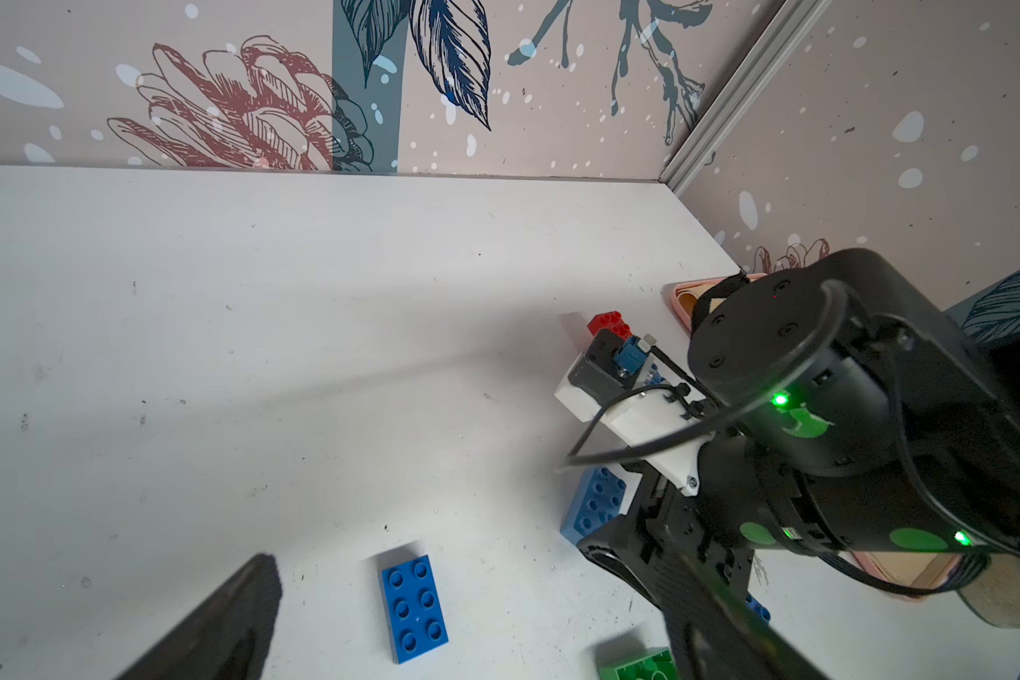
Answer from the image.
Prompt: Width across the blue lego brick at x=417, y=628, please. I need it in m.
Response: Around 0.032 metres.

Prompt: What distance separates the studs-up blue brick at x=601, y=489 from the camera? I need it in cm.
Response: Around 32.3 centimetres.

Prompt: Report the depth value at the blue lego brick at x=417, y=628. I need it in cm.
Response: Around 23.9 centimetres.

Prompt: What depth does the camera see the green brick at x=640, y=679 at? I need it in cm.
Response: Around 25.9 centimetres.

